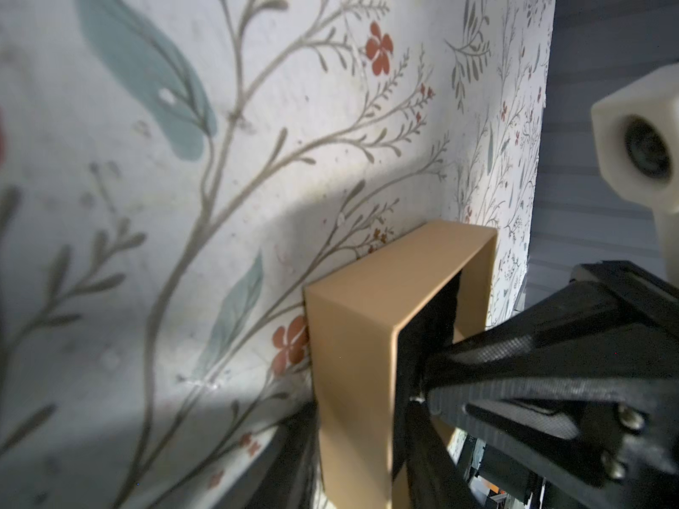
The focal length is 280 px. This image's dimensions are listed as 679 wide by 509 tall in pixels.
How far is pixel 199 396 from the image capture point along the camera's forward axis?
0.067 meters

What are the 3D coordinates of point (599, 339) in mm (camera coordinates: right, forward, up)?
(89, 91, -27)

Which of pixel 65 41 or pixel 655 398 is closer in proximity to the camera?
pixel 65 41

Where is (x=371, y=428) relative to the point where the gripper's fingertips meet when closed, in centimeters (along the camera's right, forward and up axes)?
(0.2, -1.5, 0.5)

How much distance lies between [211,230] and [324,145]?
0.125 ft

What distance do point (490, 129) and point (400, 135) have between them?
12.3 centimetres

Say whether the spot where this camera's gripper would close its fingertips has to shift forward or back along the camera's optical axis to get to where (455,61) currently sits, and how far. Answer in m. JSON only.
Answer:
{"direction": "forward", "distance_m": 0.037}

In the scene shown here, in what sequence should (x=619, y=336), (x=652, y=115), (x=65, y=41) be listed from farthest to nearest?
(x=619, y=336)
(x=652, y=115)
(x=65, y=41)

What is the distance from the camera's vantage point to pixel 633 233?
1.250ft

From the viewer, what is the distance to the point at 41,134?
0.042 m

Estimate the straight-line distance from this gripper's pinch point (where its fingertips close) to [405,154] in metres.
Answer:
0.092

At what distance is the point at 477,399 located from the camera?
0.099 m

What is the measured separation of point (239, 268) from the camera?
0.225ft

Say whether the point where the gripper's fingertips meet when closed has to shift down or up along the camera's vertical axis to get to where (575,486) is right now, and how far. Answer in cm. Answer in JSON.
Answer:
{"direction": "down", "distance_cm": 2.3}

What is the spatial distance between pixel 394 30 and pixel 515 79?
0.182 metres

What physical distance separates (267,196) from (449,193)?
0.386ft

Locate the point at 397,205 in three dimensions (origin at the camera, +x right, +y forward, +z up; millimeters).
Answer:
(24, 116, 19)

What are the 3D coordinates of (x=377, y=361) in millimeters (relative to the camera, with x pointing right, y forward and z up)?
(10, 71, -25)

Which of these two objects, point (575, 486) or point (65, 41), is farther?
point (575, 486)

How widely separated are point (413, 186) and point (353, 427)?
0.090m

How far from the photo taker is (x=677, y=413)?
0.069 m

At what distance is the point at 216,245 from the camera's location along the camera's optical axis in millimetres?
63

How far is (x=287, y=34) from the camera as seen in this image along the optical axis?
6.7cm

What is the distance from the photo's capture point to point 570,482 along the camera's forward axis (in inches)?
3.60

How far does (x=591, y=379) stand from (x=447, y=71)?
4.99 inches

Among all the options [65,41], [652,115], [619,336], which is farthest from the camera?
[619,336]
